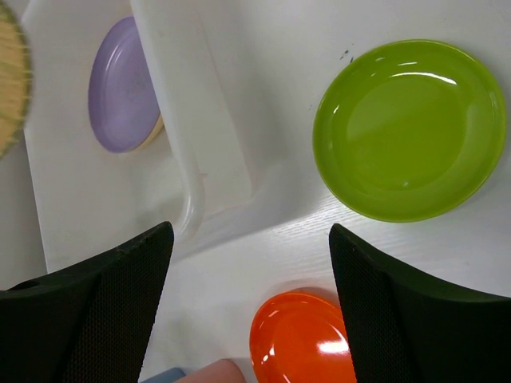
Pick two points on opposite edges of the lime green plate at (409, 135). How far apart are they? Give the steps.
Physical size ~ 14.8 cm
Edge pixels: (409, 41), (409, 221)
Apparent size = 221 - 41 = 180 px
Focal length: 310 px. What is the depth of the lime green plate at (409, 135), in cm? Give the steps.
Depth = focal length * physical size / apparent size = 310 * 14.8 / 180 = 25.5 cm
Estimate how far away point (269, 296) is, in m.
0.364
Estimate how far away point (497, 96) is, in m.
0.222
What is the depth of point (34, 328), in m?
0.060
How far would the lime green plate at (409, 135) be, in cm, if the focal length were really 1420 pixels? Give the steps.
Depth = focal length * physical size / apparent size = 1420 * 14.8 / 180 = 116.8 cm
